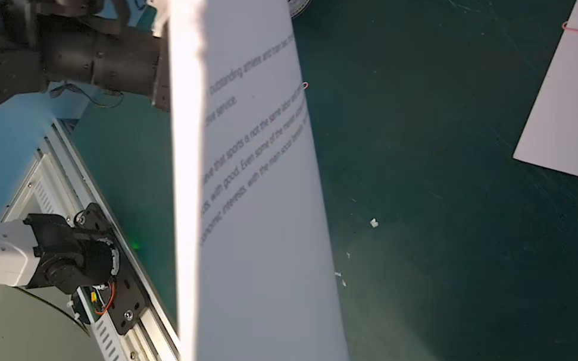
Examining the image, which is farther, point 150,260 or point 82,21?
point 150,260

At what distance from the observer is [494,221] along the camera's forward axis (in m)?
0.403

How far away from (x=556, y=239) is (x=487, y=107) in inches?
4.51

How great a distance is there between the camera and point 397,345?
0.412m

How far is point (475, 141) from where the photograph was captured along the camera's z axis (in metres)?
0.421

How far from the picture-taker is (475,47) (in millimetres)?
436

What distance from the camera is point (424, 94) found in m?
0.446

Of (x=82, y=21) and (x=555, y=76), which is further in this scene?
(x=555, y=76)

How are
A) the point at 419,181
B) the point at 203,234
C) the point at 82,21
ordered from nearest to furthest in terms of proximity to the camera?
1. the point at 203,234
2. the point at 82,21
3. the point at 419,181

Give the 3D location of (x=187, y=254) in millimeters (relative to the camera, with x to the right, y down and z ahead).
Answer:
(-21, 14, 80)

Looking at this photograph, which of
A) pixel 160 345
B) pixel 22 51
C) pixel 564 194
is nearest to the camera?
pixel 22 51

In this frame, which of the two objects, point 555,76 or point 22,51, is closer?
point 22,51

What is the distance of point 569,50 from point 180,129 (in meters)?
0.415

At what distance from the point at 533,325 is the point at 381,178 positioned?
15.8 cm

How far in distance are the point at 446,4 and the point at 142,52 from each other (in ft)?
1.006

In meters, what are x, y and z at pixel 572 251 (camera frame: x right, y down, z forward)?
(0.205, 0.051, 0.380)

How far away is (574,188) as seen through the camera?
1.271 ft

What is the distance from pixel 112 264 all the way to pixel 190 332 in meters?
0.545

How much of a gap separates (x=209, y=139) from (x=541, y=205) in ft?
1.229

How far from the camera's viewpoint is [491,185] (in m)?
0.408

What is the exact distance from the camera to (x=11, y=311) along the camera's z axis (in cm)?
67.8

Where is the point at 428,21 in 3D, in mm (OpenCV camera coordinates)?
(131, -150, 458)

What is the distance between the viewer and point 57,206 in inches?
26.48
